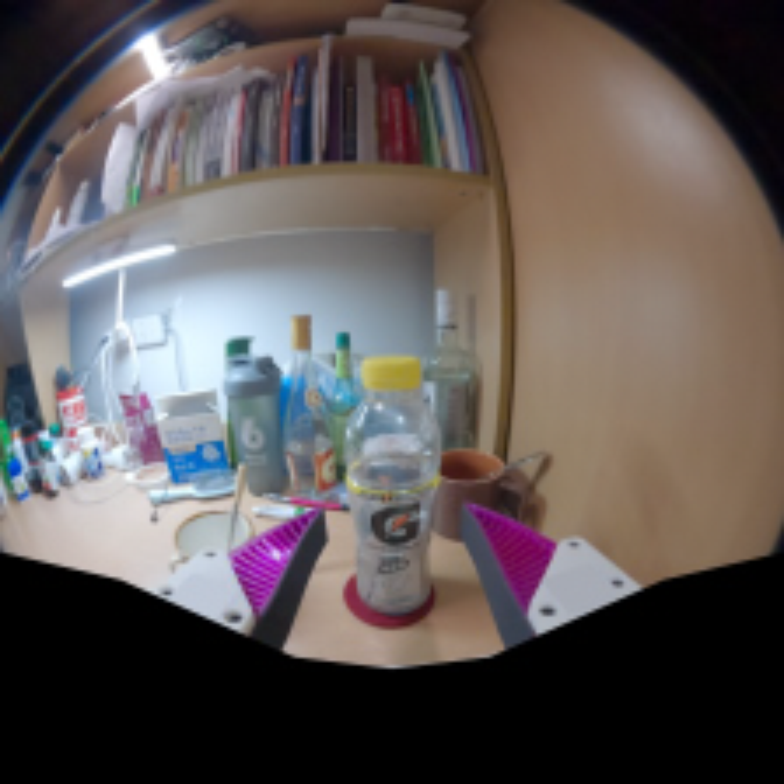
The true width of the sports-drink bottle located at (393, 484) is 6.0cm.
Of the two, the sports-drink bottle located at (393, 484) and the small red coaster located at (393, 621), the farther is the small red coaster.
